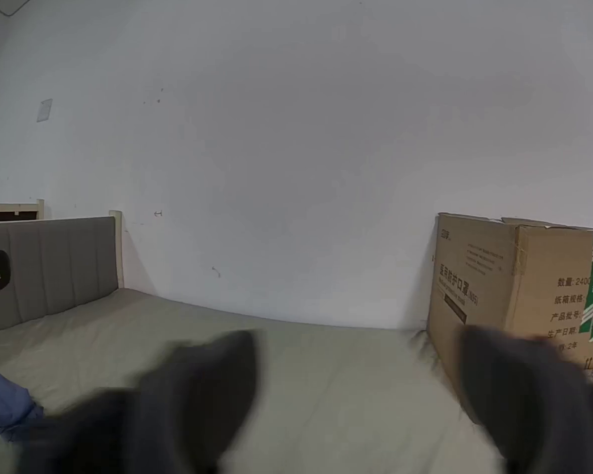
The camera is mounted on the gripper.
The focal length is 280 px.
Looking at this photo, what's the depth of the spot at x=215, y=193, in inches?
About 47.8 in
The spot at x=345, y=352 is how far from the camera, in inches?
About 36.2 in
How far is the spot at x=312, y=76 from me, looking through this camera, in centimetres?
About 106.5 cm
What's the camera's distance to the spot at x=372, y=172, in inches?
About 41.8 in
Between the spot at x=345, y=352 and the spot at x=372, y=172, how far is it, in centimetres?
About 68.5 cm
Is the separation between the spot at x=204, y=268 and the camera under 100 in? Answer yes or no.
Yes
